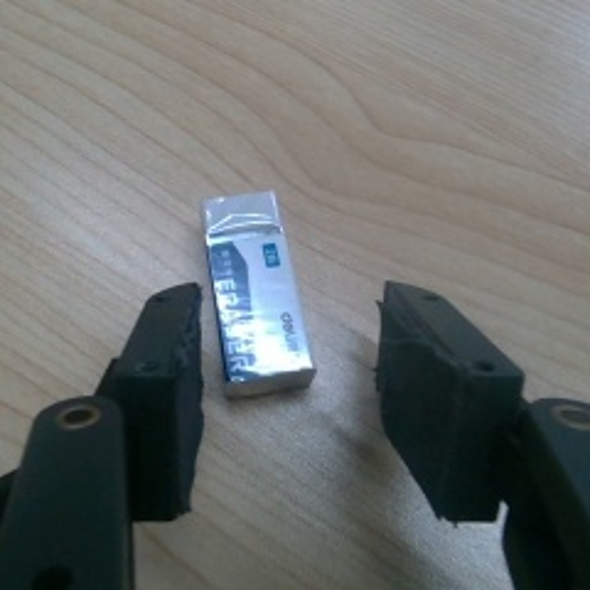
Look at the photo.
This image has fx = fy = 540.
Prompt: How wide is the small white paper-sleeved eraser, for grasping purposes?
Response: 1.7 cm.

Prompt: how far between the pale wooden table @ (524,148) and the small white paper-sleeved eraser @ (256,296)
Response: 8.6 cm.

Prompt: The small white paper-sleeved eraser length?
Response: 4.4 cm.

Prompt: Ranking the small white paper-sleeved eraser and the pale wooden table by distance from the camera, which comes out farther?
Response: The pale wooden table.

